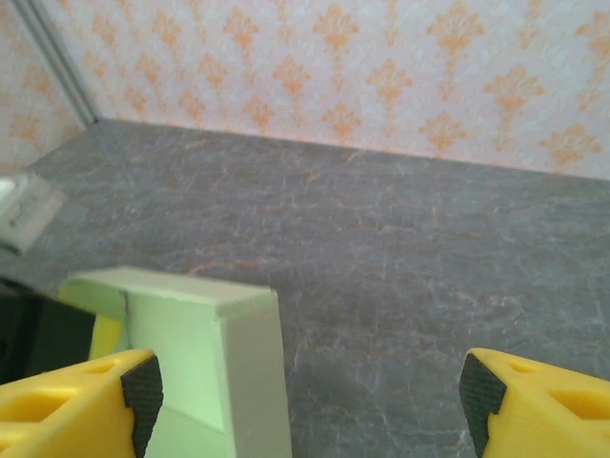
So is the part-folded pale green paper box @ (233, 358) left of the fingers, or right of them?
left
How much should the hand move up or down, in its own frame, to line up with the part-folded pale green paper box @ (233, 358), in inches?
2.1 inches down
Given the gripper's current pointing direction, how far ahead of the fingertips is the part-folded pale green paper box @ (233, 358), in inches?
2.2 inches
